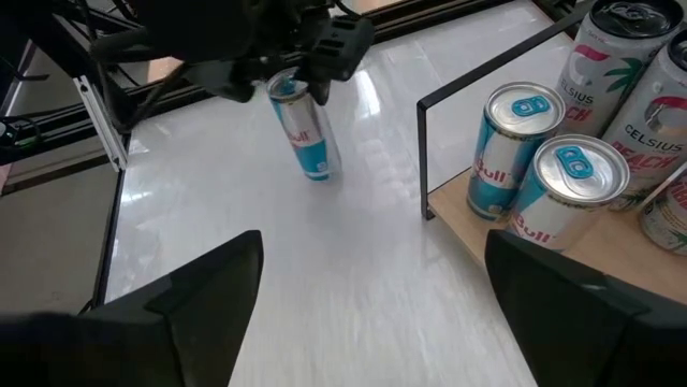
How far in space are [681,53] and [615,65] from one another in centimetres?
3.5

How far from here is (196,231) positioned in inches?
18.34

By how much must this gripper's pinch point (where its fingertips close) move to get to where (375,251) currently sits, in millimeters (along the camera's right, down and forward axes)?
(29, 48, 291)

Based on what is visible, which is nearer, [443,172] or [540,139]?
[540,139]

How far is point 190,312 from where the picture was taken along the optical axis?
6.4 cm

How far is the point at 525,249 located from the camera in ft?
0.287

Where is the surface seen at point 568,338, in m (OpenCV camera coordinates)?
(0.049, 0.031, 0.073)

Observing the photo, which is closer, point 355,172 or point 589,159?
point 589,159

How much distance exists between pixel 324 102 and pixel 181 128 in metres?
0.336

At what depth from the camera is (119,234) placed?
491 mm

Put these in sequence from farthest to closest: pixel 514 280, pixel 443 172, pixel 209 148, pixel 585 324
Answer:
pixel 209 148, pixel 443 172, pixel 514 280, pixel 585 324

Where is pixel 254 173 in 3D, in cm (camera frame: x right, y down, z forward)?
(-12.3, -2.8, 49.9)

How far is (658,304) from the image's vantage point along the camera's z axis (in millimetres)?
61

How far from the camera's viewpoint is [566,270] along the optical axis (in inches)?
2.97

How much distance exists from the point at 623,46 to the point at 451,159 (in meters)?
0.221

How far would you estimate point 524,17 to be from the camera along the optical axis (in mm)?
557

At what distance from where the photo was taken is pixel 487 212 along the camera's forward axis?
13.10 inches

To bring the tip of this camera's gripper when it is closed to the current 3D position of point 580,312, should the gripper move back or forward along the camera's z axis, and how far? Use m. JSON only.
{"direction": "back", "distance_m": 0.039}

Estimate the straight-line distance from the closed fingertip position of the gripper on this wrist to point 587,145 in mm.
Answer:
193

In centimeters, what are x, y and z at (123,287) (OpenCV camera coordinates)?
(-27.8, 12.1, 44.3)

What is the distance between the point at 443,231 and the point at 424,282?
0.063 metres

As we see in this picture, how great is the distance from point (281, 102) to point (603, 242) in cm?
33.1

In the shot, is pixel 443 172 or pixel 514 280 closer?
pixel 514 280

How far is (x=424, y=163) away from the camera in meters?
0.320

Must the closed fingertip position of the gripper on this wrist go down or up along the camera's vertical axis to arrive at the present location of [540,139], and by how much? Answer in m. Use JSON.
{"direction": "up", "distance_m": 0.056}

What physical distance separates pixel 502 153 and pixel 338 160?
0.758 feet

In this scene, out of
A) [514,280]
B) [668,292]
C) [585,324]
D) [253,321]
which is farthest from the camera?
[253,321]
